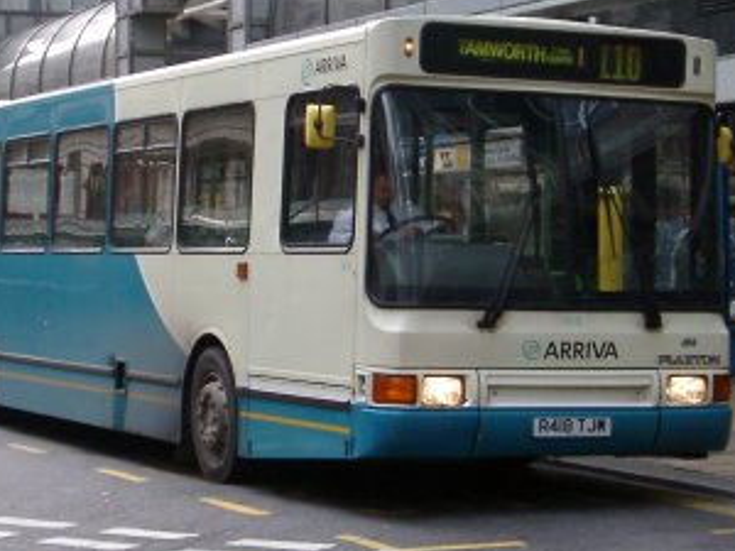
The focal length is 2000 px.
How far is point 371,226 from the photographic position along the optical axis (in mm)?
11616

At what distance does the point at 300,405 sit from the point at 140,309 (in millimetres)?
2767

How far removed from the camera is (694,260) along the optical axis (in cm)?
1228

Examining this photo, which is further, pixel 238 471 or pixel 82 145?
pixel 82 145

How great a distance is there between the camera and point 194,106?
1399 cm

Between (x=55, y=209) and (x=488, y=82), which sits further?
(x=55, y=209)

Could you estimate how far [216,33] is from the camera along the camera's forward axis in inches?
1341

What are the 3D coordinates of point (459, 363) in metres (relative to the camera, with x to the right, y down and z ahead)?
(0.53, 0.51, 11.54)

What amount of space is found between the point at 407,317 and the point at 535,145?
4.36 ft

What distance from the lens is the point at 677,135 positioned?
12382 mm

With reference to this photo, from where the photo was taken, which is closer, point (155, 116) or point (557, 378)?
point (557, 378)

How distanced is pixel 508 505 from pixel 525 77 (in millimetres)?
2670

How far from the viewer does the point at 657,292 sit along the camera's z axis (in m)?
12.2

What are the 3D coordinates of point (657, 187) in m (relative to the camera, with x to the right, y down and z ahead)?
(1.76, -0.54, 12.24)

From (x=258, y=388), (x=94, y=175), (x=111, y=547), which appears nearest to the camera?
(x=111, y=547)

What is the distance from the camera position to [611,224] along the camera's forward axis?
12.0 meters

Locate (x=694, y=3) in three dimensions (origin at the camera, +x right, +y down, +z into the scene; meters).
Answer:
(3.53, -2.93, 21.72)

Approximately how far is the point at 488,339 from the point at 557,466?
3.27 m

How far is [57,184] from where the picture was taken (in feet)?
54.7

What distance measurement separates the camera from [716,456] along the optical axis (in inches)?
579

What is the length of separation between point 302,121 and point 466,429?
2.26 meters

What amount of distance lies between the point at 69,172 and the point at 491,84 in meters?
5.58

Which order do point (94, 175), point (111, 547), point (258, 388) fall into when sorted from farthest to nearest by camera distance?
point (94, 175) → point (258, 388) → point (111, 547)
